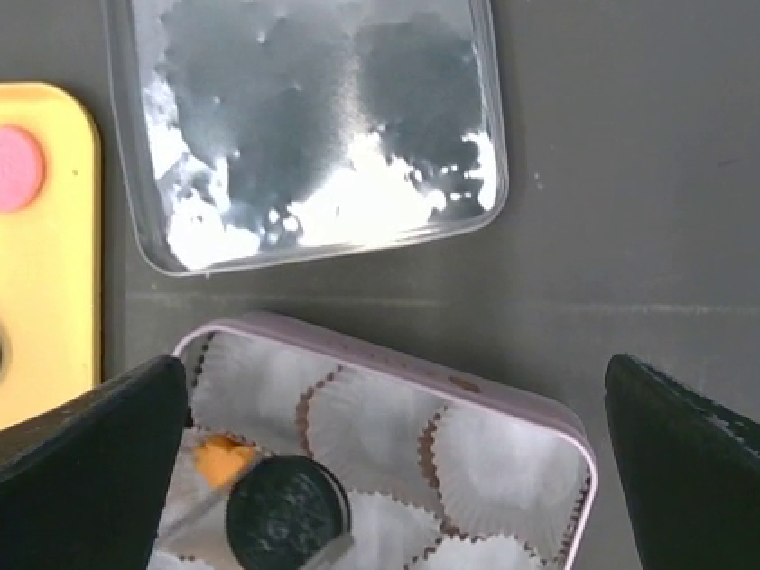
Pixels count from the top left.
Q: If a strip of tape covers one side edge of the picture far enough to hide the pink round cookie but not the lid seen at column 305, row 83, which edge is it on: left or right?
A: left
Q: After spinning the image a half circle, would the pink round cookie lie left or right of centre?
A: right
Q: Which side of the lid do I put my fingers on to slide it farther from the gripper, right or left, in the camera view?
A: right
